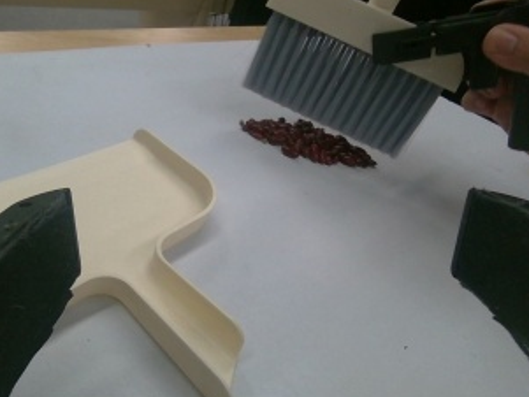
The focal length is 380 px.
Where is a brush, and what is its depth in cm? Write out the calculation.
Location: (313, 71)
Edge pixels: (274, 13), (442, 90)
Apparent size = √((442 − 274)² + (90 − 13)²) = 185 px
Physical size ≈ 14.6 cm
Depth = focal length × physical size ÷ apparent size = 380 × 14.6 ÷ 185 = 30.0 cm
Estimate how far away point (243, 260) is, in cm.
23.8
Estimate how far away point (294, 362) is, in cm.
19.3
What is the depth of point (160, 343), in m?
0.181
